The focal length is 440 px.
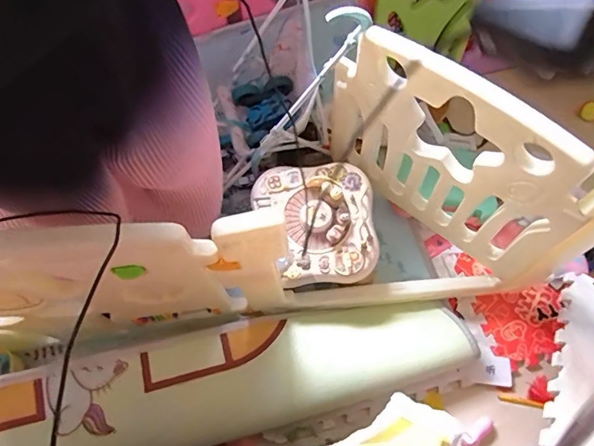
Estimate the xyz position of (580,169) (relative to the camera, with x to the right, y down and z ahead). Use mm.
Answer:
(449, -84, 679)

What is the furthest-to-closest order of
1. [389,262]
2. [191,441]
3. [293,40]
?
[389,262], [293,40], [191,441]

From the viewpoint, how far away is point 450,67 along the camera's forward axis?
28.42 inches

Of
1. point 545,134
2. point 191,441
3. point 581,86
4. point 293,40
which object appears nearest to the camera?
point 545,134

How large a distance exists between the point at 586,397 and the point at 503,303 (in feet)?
1.051

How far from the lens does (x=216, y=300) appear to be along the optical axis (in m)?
0.982

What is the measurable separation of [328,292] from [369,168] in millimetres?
340

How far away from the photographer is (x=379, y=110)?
0.912 meters

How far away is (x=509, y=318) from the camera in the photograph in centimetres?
116.1

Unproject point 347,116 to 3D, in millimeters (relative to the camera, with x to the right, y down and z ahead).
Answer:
(121, -255, 1051)

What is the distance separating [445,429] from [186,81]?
64.3 centimetres

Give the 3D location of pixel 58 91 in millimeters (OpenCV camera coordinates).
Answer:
(-316, -174, 600)

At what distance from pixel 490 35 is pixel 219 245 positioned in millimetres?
498

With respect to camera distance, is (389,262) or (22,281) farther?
(389,262)

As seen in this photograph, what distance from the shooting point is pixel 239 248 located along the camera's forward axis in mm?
699

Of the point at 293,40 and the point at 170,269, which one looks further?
the point at 293,40

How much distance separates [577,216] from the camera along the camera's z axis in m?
0.745

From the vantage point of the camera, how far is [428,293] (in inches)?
44.29

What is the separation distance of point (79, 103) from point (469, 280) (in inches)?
37.19

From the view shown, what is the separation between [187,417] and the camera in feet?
3.096

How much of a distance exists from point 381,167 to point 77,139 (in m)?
0.725

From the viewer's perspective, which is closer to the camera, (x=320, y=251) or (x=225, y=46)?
(x=320, y=251)

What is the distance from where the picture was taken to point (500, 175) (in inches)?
31.70
